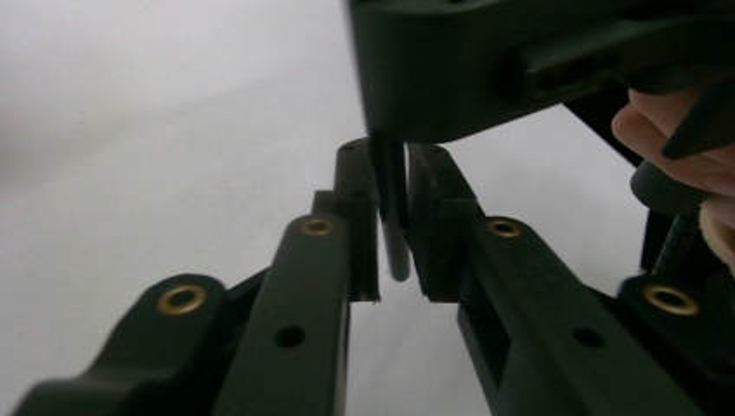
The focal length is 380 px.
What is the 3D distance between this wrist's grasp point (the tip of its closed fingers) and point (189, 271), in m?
0.091

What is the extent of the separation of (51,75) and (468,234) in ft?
0.645

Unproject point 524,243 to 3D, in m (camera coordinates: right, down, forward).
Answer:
(0.030, 0.007, 0.072)

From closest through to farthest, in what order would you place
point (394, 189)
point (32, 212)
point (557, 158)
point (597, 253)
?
point (394, 189) → point (32, 212) → point (597, 253) → point (557, 158)

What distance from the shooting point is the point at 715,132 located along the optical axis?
0.080 metres

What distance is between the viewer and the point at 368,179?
0.092 metres

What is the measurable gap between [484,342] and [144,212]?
14.2 cm

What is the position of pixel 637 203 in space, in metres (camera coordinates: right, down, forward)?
(0.265, -0.005, 0.368)

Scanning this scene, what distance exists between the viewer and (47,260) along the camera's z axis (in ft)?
0.428

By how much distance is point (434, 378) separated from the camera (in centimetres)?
17.2

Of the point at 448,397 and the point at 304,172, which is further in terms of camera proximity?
the point at 304,172

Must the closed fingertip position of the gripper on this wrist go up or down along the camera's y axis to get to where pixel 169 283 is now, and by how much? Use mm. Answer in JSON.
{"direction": "down", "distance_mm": 17}

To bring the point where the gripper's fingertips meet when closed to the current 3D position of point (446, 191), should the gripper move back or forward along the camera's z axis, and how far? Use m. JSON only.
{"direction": "back", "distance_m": 0.024}

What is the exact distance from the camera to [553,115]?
388 mm

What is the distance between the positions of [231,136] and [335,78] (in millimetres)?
96

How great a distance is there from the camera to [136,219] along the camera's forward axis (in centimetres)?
15.1

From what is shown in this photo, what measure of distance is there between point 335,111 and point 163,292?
7.66 inches

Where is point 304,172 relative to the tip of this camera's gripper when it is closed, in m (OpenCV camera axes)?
(-0.039, -0.015, 0.095)

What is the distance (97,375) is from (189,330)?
1.2 cm

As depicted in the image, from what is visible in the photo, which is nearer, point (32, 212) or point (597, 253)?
point (32, 212)

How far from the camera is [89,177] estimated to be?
15.2 cm

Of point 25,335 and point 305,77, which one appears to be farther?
point 305,77

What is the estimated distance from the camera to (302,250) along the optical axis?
0.231 feet

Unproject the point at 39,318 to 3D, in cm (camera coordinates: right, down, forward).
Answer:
(-10.7, 3.6, 12.1)

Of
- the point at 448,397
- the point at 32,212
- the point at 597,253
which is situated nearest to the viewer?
the point at 32,212

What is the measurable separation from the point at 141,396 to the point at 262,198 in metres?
0.145

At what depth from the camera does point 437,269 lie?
3.51 inches
